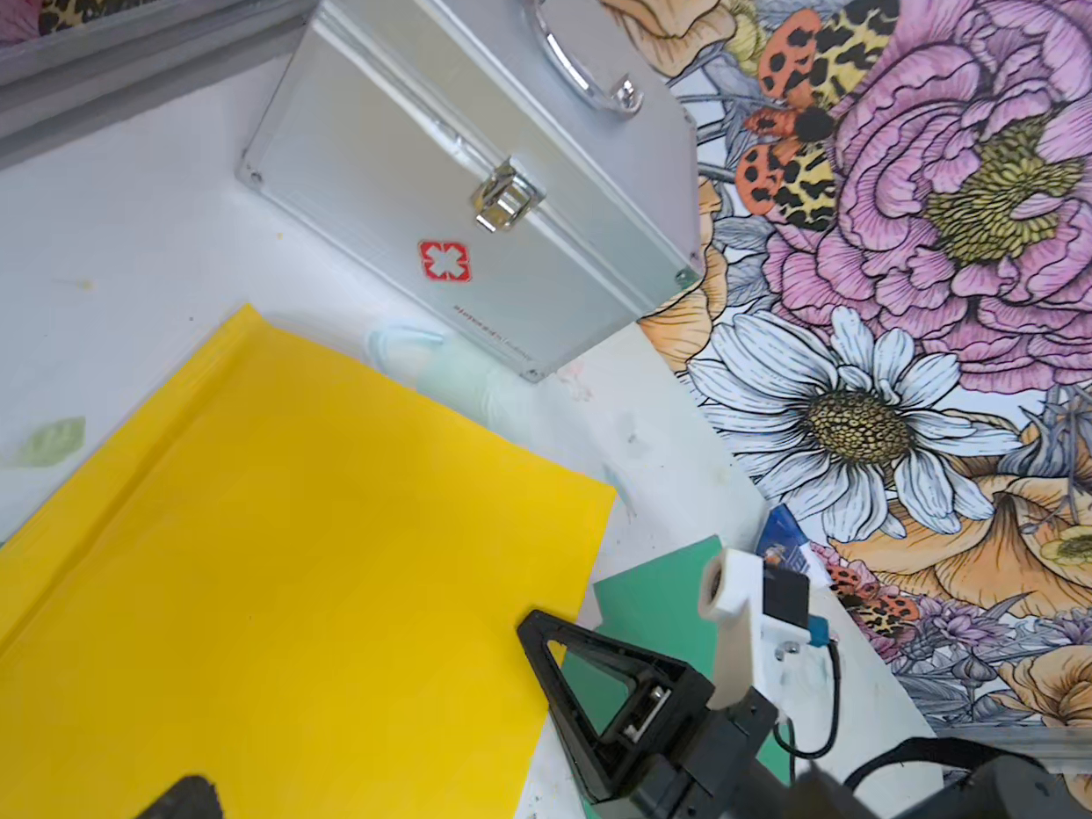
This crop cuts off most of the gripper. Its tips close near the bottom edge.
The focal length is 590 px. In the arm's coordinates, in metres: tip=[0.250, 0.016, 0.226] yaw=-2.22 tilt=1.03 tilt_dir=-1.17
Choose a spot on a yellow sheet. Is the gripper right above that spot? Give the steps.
Yellow sheet: pixel (250, 608)
Where the gripper would land: (196, 760)
Error right in the picture: about 0.013 m
Error up in the picture: about 0.057 m
Picture right, in the arm's axes = (cos(yaw), sin(yaw)) = (cos(-2.22), sin(-2.22)) = (-0.605, -0.797)
Picture up, in the arm's axes = (-sin(yaw), cos(yaw)) = (0.797, -0.605)
Move = error right * picture right + error up * picture up = 0.013 * (-0.605, -0.797) + 0.057 * (0.797, -0.605) = (0.038, -0.045) m
Target = tip + move = (0.250, 0.016) + (0.038, -0.045) = (0.288, -0.029) m
Distance to move = sqrt(0.038^2 + (-0.045)^2) = 0.059 m
Lined up (within 0.02 m)? 0.059 >= 0.02, so no
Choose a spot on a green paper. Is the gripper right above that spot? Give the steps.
Green paper: pixel (648, 600)
Where the gripper would land: (196, 760)
Error right in the picture: about 0.341 m
Error up in the picture: about 0.103 m
Picture right, in the arm's axes = (cos(yaw), sin(yaw)) = (cos(-2.22), sin(-2.22)) = (-0.605, -0.797)
Picture up, in the arm's axes = (-sin(yaw), cos(yaw)) = (0.797, -0.605)
Move = error right * picture right + error up * picture up = 0.341 * (-0.605, -0.797) + 0.103 * (0.797, -0.605) = (-0.124, -0.334) m
Target = tip + move = (0.250, 0.016) + (-0.124, -0.334) = (0.126, -0.318) m
Distance to move = sqrt((-0.124)^2 + (-0.334)^2) = 0.356 m
Lined up (within 0.02 m)? 0.356 >= 0.02, so no
